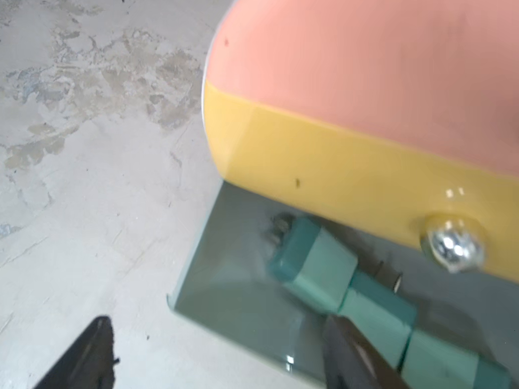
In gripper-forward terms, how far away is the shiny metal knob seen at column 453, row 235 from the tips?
4.2 centimetres

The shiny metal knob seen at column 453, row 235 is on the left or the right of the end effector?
right

